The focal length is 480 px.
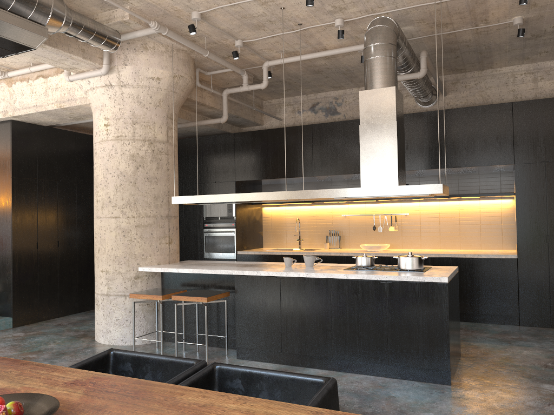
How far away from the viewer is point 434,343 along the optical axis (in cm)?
426

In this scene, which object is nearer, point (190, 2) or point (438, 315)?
point (438, 315)

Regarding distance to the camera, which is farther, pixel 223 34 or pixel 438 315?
pixel 223 34

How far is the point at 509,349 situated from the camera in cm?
531

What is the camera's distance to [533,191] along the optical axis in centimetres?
637

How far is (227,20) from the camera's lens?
5533 millimetres

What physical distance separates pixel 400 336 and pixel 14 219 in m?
5.67

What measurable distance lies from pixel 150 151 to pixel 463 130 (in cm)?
430

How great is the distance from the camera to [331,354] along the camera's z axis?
4.67 m

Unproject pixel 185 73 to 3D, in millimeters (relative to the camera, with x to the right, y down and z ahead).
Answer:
(-1174, -1721, 6140)

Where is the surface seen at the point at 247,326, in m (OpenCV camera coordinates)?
(-0.31, 1.26, 5.07)

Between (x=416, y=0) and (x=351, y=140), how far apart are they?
8.66 ft

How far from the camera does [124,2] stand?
502cm

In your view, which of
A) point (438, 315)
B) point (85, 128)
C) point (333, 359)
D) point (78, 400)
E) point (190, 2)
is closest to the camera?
point (78, 400)

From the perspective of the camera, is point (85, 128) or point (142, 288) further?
point (85, 128)

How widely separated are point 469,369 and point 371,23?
363 centimetres

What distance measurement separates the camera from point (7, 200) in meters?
6.98

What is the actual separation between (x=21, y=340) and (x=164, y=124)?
333 centimetres

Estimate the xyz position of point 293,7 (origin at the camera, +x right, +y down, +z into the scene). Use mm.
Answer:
(180, -2179, 5229)

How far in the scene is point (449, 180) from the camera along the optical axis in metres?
7.78

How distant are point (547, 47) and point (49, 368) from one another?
23.4 ft

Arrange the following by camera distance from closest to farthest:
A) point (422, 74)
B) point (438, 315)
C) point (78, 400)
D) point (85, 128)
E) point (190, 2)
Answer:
point (78, 400) < point (438, 315) < point (190, 2) < point (422, 74) < point (85, 128)

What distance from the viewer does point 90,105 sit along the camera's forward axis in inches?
246
